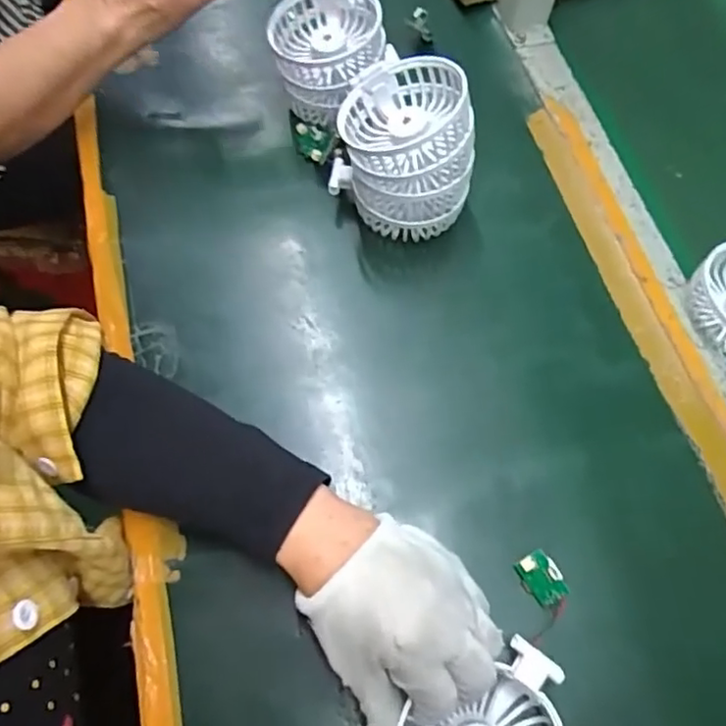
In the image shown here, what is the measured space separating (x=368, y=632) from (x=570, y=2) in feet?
2.03

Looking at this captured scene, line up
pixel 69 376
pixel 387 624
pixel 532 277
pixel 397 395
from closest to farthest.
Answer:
pixel 387 624
pixel 69 376
pixel 397 395
pixel 532 277

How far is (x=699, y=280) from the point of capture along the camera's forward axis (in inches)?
17.73

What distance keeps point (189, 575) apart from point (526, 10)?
55.8 centimetres

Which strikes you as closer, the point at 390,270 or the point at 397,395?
the point at 397,395

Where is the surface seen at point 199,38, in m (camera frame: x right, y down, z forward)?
(-0.153, -0.303, 0.571)

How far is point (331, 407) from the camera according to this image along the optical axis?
1.402 feet

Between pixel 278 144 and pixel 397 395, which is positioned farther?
pixel 278 144

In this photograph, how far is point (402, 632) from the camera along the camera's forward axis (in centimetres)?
29.5

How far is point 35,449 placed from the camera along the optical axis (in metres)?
0.33

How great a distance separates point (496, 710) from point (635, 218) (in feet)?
1.24

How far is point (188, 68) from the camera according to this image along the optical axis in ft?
1.85

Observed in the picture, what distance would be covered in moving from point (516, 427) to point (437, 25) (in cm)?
39.0

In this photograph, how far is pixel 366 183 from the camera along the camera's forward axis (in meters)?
0.44

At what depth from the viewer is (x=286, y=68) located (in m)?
0.49

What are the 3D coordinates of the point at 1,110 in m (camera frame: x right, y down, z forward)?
(-0.268, -0.187, 0.453)

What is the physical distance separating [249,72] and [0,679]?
509 millimetres

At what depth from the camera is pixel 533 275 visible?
476 mm

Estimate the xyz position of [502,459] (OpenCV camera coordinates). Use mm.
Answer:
(95, 66, 414)

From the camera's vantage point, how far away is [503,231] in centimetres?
49.4

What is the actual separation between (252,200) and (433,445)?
255mm

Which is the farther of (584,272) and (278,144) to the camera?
(278,144)

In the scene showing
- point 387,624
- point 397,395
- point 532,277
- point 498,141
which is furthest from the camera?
point 498,141
